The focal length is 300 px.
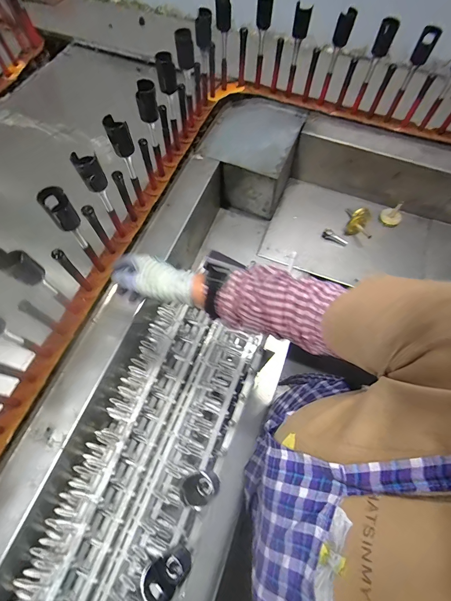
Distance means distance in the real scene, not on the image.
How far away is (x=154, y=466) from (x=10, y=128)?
97.4 centimetres

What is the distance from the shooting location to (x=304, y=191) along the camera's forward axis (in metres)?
1.00

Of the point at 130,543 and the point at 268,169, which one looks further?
the point at 268,169

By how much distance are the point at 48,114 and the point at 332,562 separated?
4.891 feet

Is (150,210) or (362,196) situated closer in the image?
(150,210)

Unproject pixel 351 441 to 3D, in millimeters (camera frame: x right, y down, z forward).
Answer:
(113, 126, 268)

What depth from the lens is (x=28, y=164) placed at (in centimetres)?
89.9

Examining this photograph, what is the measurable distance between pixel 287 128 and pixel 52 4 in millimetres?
1101

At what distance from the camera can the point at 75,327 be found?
628mm

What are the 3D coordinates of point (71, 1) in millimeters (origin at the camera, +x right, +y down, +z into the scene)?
(-600, -1166, 1168)

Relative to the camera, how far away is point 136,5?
1.13 metres

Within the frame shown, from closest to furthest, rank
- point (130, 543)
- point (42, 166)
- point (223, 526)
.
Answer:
1. point (130, 543)
2. point (223, 526)
3. point (42, 166)

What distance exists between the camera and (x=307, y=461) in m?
0.29

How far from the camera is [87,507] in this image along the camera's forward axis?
1.829ft

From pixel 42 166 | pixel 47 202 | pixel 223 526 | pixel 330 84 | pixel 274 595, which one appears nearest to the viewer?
pixel 274 595

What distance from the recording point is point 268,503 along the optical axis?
31.2 centimetres

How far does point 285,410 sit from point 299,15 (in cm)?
92.4

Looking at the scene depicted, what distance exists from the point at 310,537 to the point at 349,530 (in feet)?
0.13

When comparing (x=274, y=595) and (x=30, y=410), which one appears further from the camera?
(x=30, y=410)

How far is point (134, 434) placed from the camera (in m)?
0.62

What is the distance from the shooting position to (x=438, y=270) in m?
1.04

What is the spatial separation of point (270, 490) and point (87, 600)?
1.642 feet

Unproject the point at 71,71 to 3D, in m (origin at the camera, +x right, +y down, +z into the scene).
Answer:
(-0.539, -0.803, 1.052)
